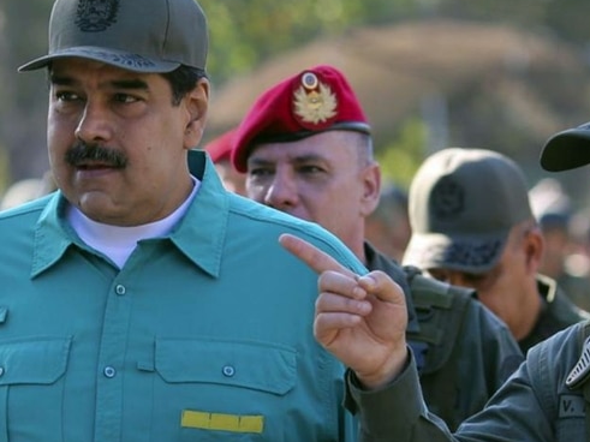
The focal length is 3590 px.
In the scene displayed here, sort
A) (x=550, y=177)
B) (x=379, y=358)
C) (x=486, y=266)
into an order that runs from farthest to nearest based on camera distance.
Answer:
(x=550, y=177) → (x=486, y=266) → (x=379, y=358)

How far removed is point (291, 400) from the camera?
9.09 metres

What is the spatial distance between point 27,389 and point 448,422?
4.08 metres

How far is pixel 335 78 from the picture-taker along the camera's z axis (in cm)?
1391

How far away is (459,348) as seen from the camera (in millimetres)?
13046

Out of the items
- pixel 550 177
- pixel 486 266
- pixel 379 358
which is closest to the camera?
pixel 379 358

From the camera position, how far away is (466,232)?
15.5m

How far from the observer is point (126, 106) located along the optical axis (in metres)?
9.38

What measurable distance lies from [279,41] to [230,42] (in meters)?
5.64

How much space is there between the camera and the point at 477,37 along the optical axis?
50757 mm

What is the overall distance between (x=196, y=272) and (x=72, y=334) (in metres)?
0.38

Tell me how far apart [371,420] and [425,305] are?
182 inches

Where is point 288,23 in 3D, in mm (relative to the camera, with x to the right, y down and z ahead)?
(-101, -3336, 60516)

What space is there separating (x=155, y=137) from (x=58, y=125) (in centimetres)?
26

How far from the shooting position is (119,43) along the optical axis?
9.25 meters

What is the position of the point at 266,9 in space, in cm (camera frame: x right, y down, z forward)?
(-48, -350, 5918)

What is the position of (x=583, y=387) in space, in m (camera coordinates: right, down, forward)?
(0.75, 0.43, 9.32)

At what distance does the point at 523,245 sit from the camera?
15581 mm

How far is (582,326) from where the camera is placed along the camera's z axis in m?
9.72

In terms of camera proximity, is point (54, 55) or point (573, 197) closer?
point (54, 55)

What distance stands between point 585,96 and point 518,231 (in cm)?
3618

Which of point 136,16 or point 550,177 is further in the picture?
point 550,177

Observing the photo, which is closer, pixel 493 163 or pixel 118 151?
pixel 118 151
